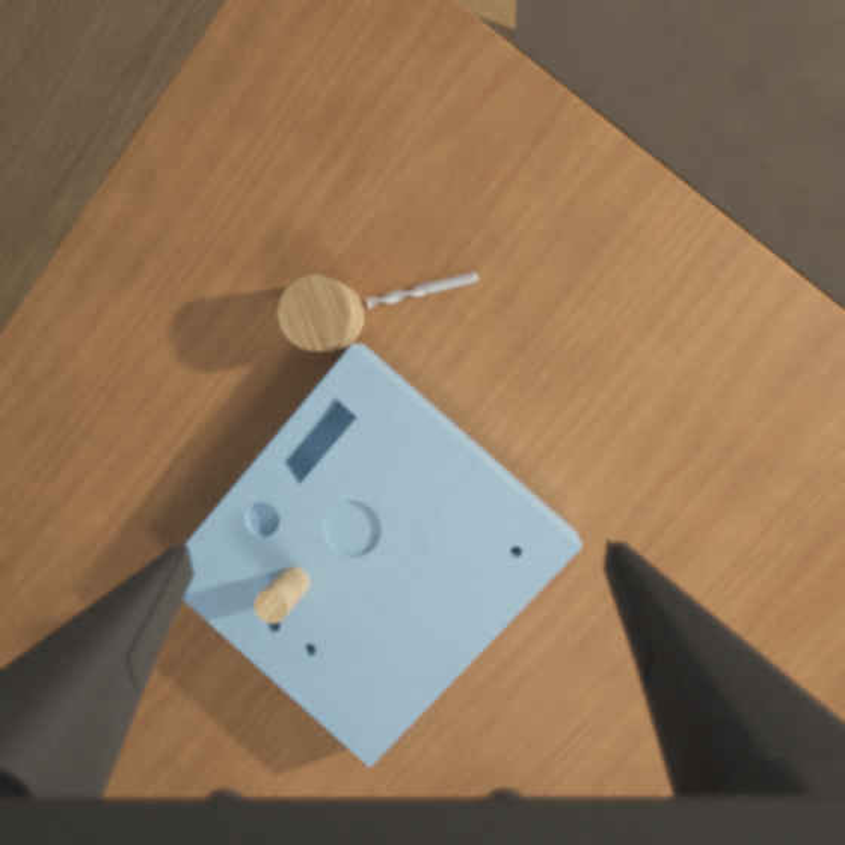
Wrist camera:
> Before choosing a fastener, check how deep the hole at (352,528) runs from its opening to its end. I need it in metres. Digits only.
0.003
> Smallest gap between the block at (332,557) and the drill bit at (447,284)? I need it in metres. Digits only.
0.023
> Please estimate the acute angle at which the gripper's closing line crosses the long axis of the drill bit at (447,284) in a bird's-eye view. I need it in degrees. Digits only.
11
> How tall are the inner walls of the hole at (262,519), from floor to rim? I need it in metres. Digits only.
0.006
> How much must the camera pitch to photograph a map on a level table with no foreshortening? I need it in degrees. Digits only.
9
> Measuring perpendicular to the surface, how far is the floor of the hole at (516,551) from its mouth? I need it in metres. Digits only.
0.009
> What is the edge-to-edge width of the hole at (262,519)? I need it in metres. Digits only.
0.022
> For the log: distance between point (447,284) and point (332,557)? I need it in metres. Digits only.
0.177
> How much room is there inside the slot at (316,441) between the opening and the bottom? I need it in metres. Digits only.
0.021
